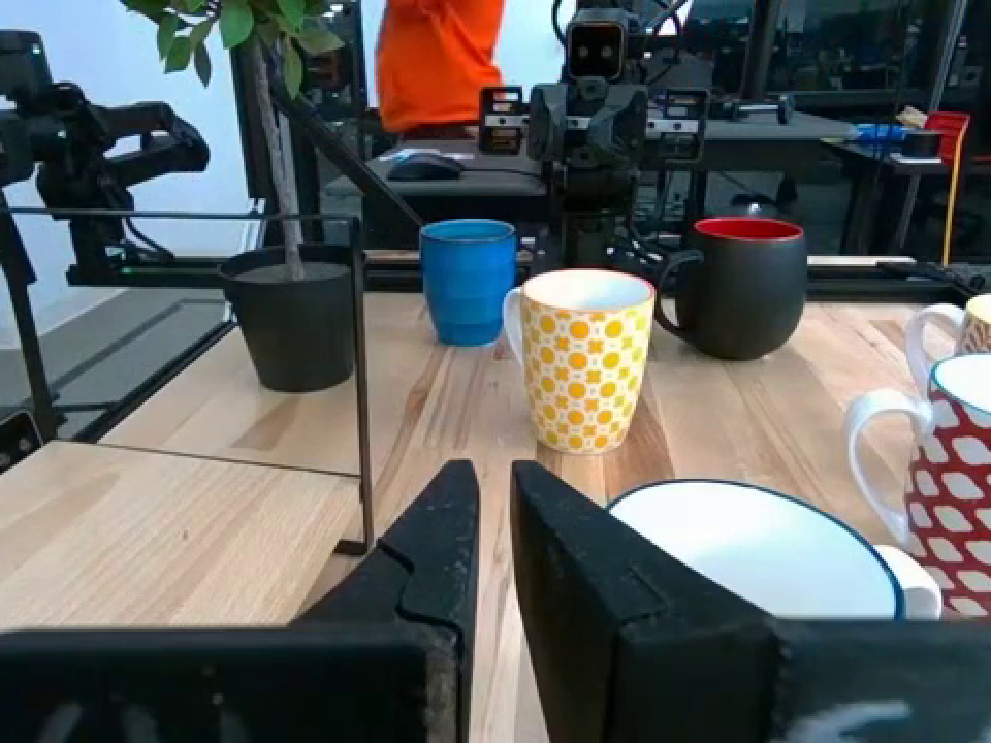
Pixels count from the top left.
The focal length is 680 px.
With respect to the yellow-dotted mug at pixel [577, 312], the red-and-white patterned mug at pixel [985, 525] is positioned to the right in the frame.
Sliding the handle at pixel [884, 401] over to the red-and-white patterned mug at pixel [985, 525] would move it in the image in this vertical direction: down.
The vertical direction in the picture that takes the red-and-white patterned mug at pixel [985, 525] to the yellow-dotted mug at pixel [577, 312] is up.
